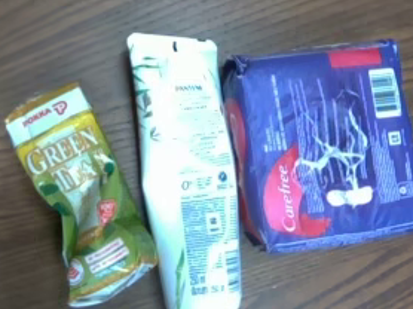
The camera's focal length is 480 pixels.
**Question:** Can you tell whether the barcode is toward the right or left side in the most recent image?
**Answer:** right

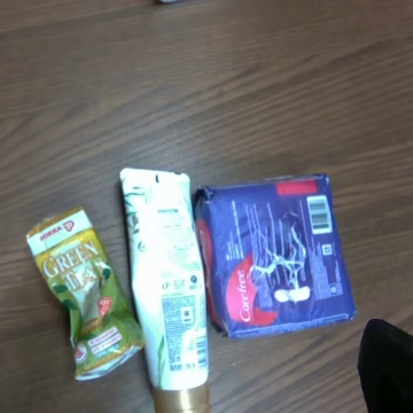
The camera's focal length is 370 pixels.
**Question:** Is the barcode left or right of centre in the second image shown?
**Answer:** right

